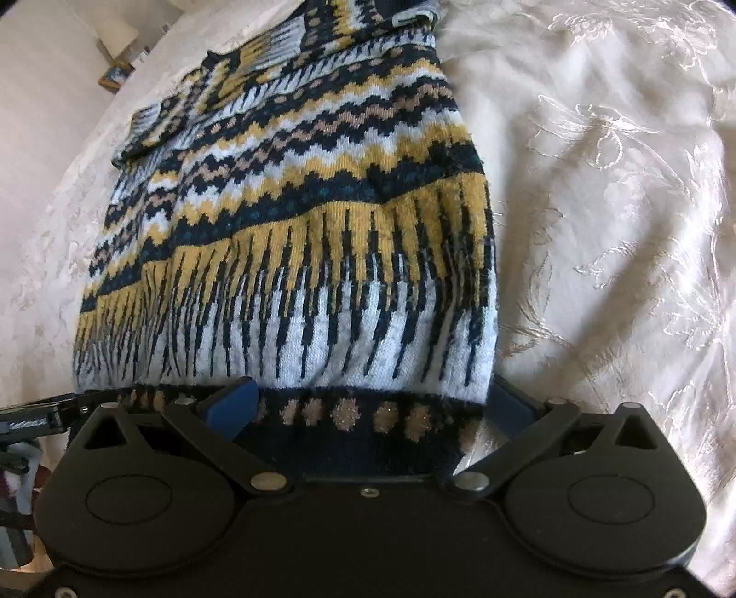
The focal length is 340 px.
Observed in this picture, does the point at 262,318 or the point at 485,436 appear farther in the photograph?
the point at 262,318

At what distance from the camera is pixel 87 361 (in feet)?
0.711

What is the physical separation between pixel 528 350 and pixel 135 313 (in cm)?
24.2

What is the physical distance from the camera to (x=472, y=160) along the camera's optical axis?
132mm

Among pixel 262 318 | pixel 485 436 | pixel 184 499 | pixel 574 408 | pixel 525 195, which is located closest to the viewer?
pixel 184 499

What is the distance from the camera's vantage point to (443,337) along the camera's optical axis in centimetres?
11.9

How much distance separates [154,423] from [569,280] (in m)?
0.138

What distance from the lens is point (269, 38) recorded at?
28.2 cm

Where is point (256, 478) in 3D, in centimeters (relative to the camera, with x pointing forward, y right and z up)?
(5.6, -2.2, -3.3)

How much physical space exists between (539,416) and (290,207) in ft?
0.476

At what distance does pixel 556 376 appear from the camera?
0.102 metres

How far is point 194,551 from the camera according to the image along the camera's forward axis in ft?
0.117

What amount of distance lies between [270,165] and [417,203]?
0.334 ft

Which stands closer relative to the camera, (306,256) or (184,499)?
(184,499)

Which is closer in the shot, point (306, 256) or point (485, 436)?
point (485, 436)

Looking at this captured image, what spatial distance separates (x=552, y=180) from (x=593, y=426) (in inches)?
3.90

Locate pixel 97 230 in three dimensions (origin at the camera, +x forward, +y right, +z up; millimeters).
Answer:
(316, -338, 88)

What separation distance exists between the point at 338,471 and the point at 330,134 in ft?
0.552

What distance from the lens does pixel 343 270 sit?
142 mm

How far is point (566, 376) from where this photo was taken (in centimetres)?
10.1

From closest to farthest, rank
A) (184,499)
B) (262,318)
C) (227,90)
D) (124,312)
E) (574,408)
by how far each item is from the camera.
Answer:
(184,499)
(574,408)
(262,318)
(124,312)
(227,90)

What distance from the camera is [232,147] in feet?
0.725

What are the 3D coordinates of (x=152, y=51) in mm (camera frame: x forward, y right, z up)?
(803, -806, 920)
